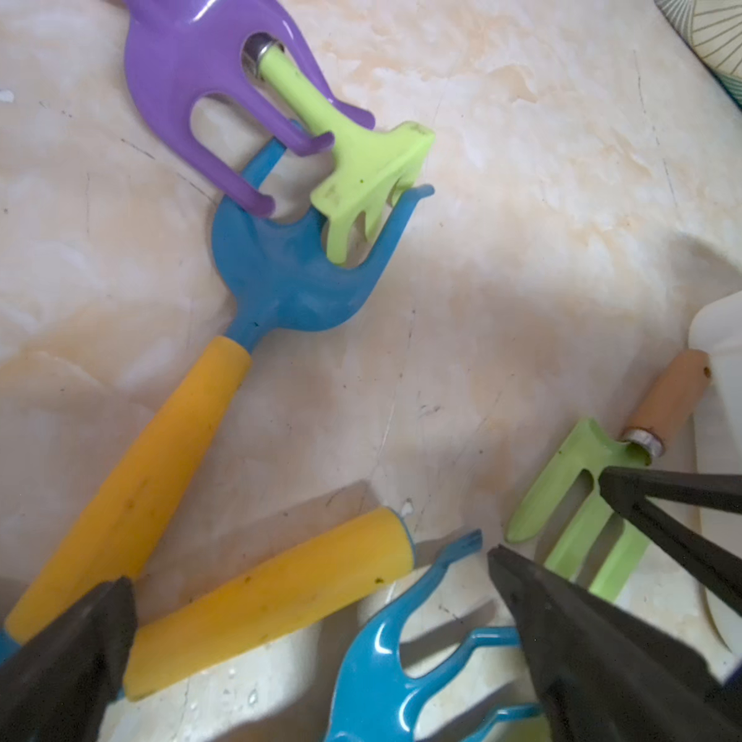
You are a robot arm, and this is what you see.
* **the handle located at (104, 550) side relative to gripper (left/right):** left
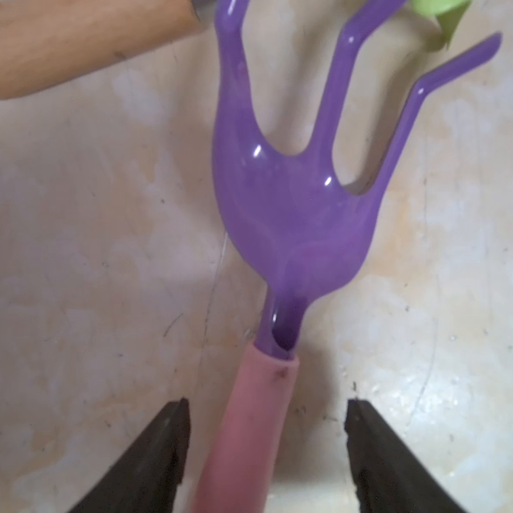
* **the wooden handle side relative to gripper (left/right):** left
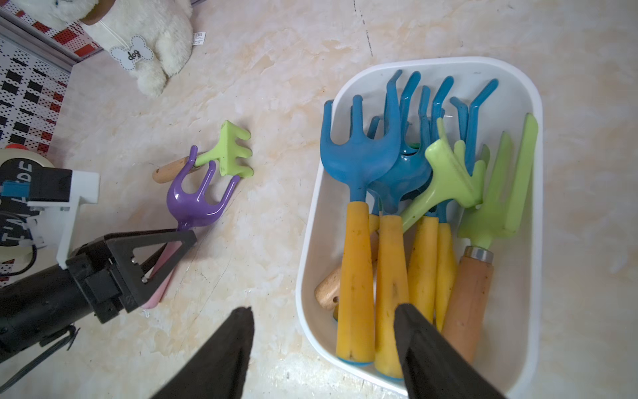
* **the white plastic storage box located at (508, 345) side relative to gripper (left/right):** right
